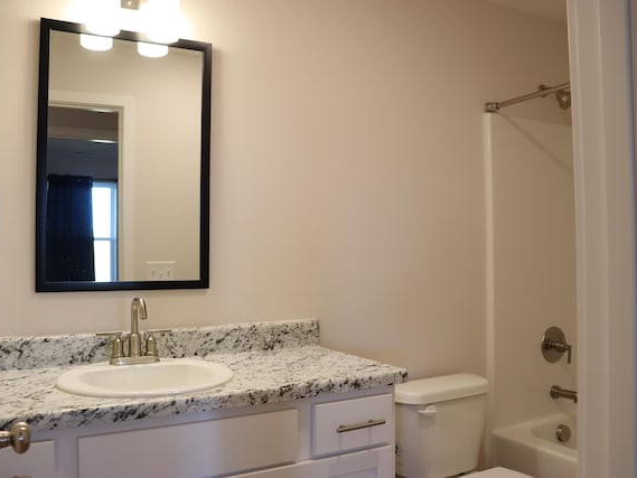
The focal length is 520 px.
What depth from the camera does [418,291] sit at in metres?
2.31

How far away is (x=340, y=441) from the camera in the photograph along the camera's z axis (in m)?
1.46

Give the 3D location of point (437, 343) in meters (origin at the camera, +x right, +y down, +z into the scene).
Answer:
(0.53, 0.47, 2.36)

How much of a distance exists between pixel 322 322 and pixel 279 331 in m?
0.21

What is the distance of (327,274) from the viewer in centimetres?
206

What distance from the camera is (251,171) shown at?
6.29ft

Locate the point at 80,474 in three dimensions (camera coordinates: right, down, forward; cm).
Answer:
(-52, 51, 114)

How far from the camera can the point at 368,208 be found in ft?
7.13

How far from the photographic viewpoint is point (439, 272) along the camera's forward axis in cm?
238

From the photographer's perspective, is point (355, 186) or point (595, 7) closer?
point (595, 7)

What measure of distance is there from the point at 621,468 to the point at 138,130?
1616 mm

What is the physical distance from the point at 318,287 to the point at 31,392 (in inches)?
41.5

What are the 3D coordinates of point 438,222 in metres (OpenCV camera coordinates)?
(0.54, -0.08, 2.37)

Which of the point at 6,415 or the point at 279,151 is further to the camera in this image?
the point at 279,151

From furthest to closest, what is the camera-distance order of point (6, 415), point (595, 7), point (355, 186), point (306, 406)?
1. point (355, 186)
2. point (306, 406)
3. point (6, 415)
4. point (595, 7)

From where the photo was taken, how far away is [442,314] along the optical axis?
7.83 ft

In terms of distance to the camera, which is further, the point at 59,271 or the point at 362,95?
the point at 362,95

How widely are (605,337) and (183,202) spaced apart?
1.47m

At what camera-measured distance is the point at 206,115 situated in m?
1.83

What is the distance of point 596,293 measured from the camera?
1.86 feet

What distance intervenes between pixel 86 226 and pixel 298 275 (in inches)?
30.0

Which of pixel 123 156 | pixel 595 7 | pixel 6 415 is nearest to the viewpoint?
pixel 595 7

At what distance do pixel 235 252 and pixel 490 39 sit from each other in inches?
65.6
